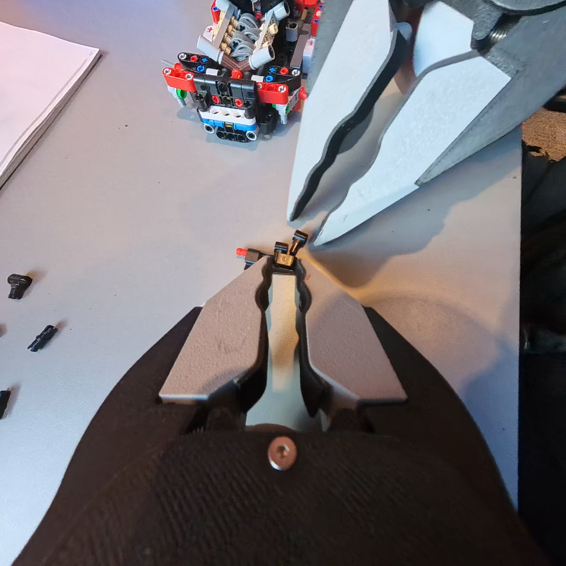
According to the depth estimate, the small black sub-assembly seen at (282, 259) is 15.0 cm from the camera.
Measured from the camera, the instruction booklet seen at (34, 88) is 19.9 cm away.
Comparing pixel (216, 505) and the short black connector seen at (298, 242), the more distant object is the short black connector seen at (298, 242).
